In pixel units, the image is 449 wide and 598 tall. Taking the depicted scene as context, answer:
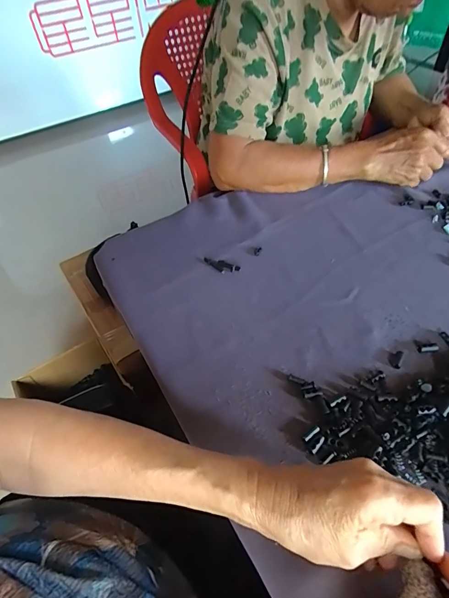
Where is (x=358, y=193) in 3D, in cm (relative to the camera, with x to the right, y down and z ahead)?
(20.8, -16.3, 56.7)

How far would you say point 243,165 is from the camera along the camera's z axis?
56.3 cm

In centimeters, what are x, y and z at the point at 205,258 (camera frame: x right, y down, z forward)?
(-2.6, -5.4, 49.3)

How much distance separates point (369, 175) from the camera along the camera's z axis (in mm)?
555

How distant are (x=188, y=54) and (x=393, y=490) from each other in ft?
3.219

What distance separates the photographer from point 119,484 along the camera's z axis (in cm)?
25.9

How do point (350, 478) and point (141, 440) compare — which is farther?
point (141, 440)

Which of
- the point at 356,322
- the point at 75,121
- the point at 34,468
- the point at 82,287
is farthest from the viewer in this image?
the point at 75,121

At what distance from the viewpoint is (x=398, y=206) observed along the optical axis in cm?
54.7

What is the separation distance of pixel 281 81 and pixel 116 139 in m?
2.073

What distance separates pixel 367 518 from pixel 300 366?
6.78 inches

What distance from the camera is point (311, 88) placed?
0.608 metres

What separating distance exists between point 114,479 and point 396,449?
0.766ft

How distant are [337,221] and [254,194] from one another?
0.462ft

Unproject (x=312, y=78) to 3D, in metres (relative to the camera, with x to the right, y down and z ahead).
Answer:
(0.144, -0.362, 0.599)

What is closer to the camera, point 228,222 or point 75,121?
point 228,222

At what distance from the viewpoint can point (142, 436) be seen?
0.277m

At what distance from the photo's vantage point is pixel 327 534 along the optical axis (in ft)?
0.731

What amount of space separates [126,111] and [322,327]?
227.5cm

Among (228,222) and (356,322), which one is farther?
(228,222)

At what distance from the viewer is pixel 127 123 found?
7.535ft

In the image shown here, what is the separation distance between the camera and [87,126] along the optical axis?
2220mm

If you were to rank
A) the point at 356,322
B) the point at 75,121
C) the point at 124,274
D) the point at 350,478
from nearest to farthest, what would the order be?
the point at 350,478
the point at 356,322
the point at 124,274
the point at 75,121
